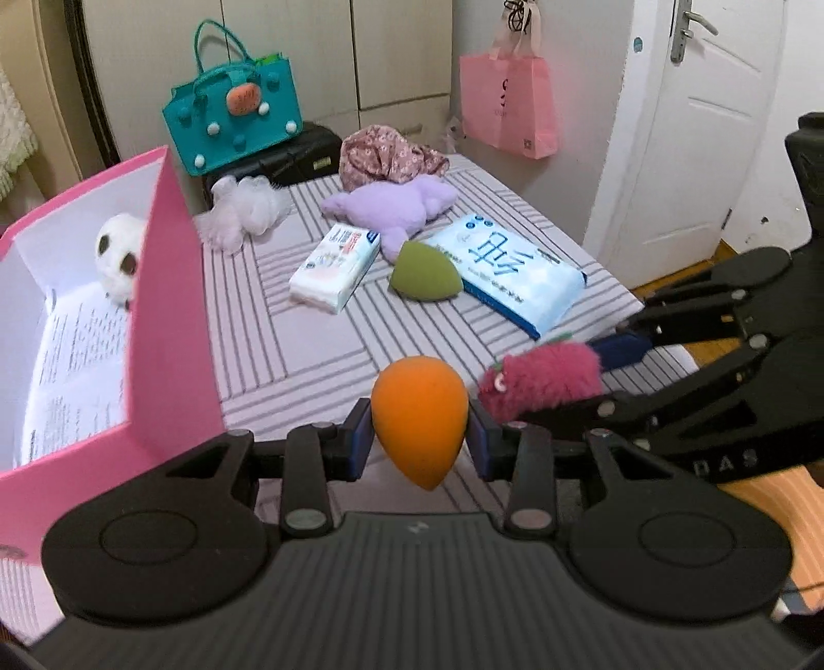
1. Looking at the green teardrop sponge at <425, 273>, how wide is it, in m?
Looks like 0.050 metres.
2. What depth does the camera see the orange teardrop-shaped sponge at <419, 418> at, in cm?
It's roughly 12.6 centimetres from the lens.
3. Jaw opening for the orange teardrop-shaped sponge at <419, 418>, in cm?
Looks like 3.4 centimetres.
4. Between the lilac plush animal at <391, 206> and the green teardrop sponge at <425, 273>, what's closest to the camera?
It looks like the green teardrop sponge is nearer.
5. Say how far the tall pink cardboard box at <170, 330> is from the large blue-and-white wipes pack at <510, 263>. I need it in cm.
Looks like 23.2 centimetres.
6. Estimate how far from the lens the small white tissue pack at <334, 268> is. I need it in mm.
It's 272 millimetres away.
